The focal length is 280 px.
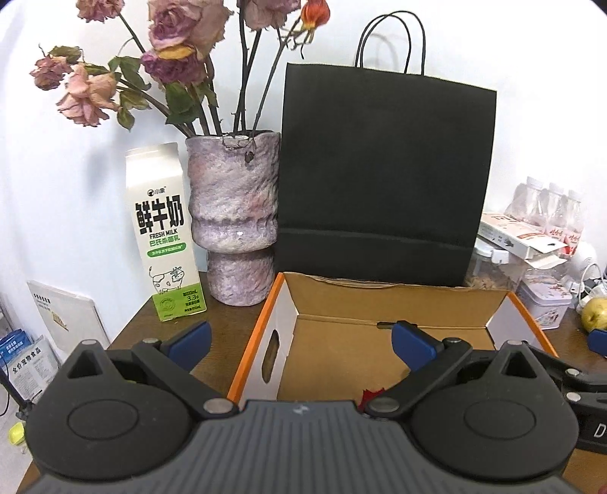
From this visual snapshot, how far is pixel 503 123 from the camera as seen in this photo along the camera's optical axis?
0.342m

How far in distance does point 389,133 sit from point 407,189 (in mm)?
68

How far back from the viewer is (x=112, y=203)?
1.615ft

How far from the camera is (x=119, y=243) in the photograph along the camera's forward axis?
532mm

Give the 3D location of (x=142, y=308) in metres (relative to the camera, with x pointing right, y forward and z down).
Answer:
(-0.249, 0.387, 0.087)

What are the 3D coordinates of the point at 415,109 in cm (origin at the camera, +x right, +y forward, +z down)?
(12.7, 27.0, -16.1)

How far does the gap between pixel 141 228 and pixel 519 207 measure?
584 millimetres

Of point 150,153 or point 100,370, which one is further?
point 150,153

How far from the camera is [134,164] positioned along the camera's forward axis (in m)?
0.290

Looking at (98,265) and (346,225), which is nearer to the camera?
(346,225)

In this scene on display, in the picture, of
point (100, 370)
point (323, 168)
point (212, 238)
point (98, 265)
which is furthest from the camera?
point (98, 265)

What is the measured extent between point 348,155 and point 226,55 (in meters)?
0.269

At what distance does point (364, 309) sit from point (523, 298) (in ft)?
0.926

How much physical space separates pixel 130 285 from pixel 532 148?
2.889ft

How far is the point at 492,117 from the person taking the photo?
0.243m

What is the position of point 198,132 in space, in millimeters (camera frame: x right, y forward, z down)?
(-134, 326, -155)

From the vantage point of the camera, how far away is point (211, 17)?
180 mm

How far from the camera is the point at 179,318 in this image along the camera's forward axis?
375 millimetres

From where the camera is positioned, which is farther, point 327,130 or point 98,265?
point 98,265

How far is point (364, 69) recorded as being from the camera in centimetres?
26.6

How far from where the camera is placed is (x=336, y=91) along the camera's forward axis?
27.9cm

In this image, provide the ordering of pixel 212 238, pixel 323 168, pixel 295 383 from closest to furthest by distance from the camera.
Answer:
pixel 295 383 < pixel 323 168 < pixel 212 238

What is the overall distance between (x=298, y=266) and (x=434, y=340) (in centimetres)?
27.1
